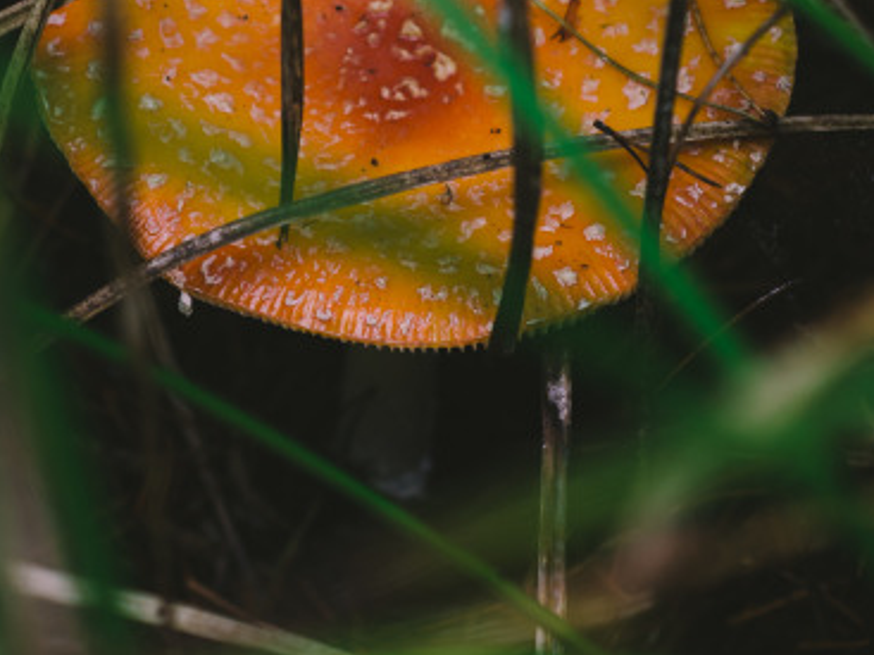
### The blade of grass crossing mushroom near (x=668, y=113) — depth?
25.9 cm

